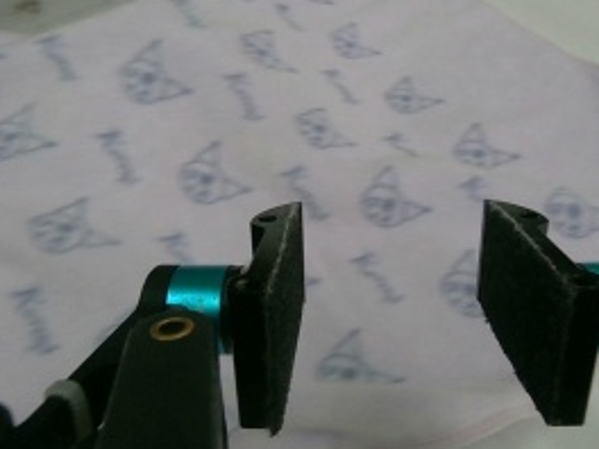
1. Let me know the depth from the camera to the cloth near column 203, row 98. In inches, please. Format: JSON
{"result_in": 10.8}
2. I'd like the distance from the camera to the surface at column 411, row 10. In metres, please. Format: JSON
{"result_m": 0.308}
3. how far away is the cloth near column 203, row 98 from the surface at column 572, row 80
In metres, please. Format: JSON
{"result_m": 0.203}
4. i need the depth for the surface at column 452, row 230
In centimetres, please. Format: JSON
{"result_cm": 20.7}
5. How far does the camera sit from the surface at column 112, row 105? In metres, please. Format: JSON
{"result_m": 0.279}
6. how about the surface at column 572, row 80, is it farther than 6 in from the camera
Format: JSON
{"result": true}
